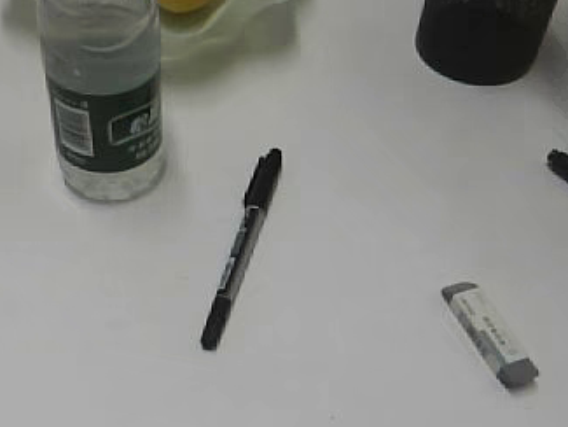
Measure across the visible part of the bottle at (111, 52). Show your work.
True span ≈ 5.6 cm
Opposite edges: (45, 54), (160, 51)
Apparent span = √((160 − 45)² + (54 − 51)²) = 115 px
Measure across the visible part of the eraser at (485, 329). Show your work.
True span ≈ 6.3 cm
Opposite edges: (454, 283), (525, 387)
Apparent span = √((525 − 454)² + (387 − 283)²) = 126 px
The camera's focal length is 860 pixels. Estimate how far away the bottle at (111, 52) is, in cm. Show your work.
Depth = focal length × true span ÷ apparent span = 860 × 5.6 ÷ 115 = 41.9 cm
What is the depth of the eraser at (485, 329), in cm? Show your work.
Depth = focal length × true span ÷ apparent span = 860 × 6.3 ÷ 126 = 43.0 cm
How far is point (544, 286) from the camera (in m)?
0.451
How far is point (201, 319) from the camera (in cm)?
43.1
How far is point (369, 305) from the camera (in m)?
0.439
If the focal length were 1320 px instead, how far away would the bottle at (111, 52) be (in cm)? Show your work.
Depth = focal length × true span ÷ apparent span = 1320 × 5.6 ÷ 115 = 64.3 cm
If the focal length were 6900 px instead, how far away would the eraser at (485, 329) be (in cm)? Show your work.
Depth = focal length × true span ÷ apparent span = 6900 × 6.3 ÷ 126 = 345.0 cm
